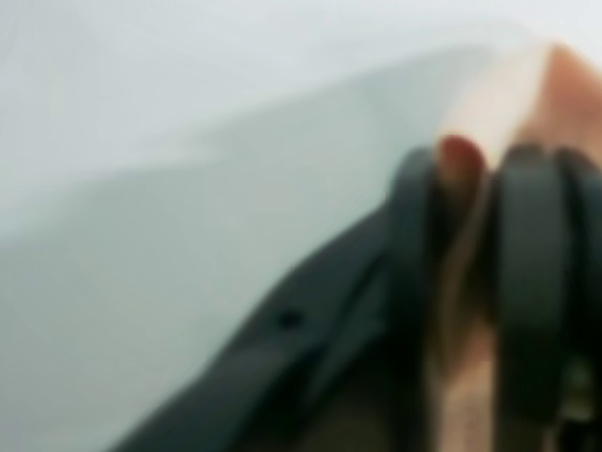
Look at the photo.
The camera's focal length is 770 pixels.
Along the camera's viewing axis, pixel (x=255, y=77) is 11.9 cm out.
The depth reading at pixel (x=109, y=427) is 13.7 cm.
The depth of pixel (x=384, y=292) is 9.1 cm.
